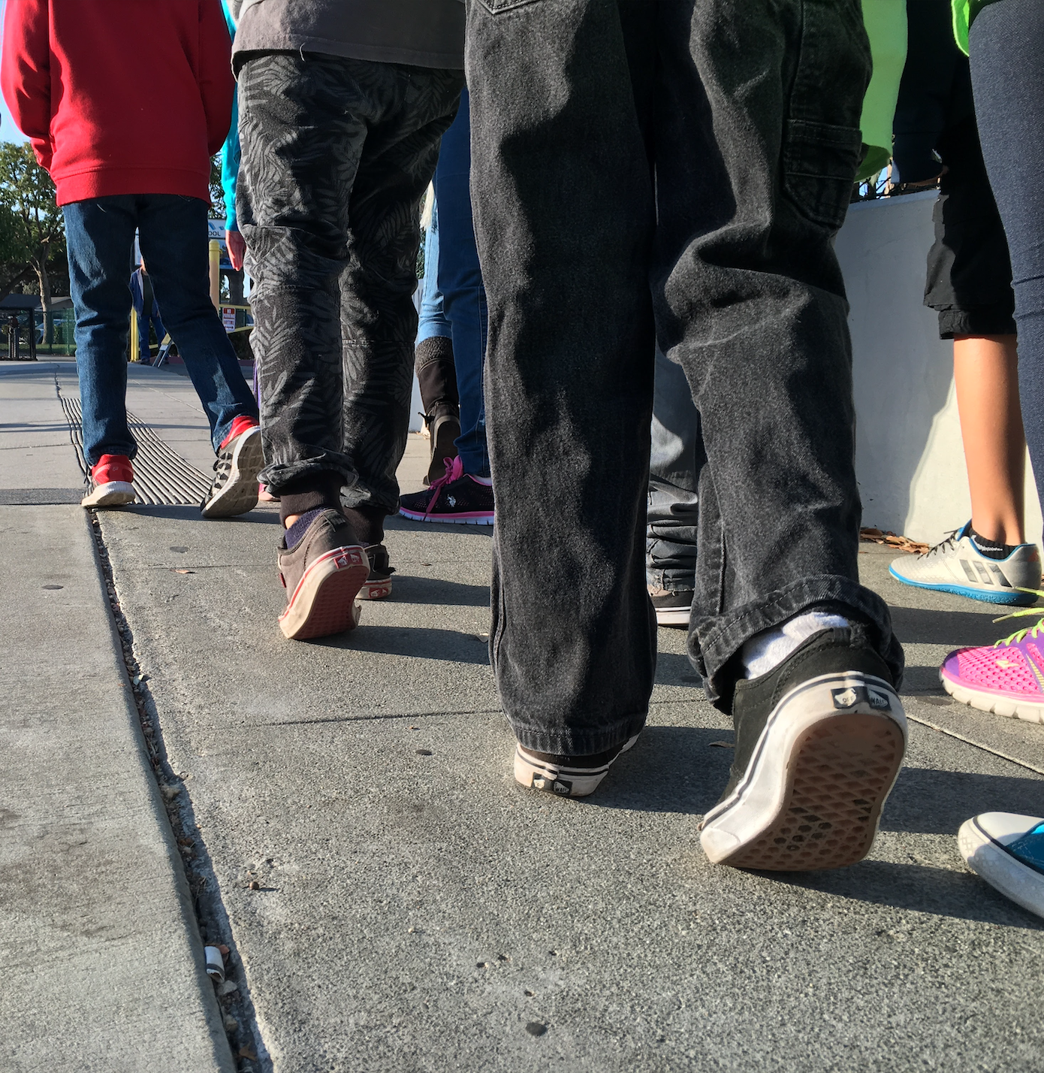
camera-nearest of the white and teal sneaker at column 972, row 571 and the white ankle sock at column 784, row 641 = white ankle sock
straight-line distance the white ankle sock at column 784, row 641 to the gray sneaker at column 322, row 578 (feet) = 2.1
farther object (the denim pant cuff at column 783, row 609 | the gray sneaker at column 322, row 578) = gray sneaker
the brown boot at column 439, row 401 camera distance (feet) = 9.1
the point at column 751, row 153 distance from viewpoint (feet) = 3.9
